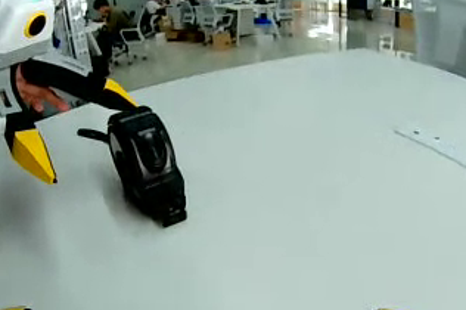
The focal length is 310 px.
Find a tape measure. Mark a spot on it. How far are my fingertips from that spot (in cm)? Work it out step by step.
Where the fingertips would meet: pixel (211, 303), depth ≈ 12.5 cm
Tape measure: pixel (146, 161), depth ≈ 25.8 cm
Forward = object depth - fingertip depth = 25.8 - 12.5 = 13.3 cm
Right of the fingertips ≈ -5.0 cm
Down from the fingertips ≈ -6.1 cm
Distance = √(forward² + right² + down²) = √(13.3² + (-5.0)² + (-6.1)²) = 15.5 cm
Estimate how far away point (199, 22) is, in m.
4.869
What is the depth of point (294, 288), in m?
0.193
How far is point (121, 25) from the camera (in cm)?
456.2
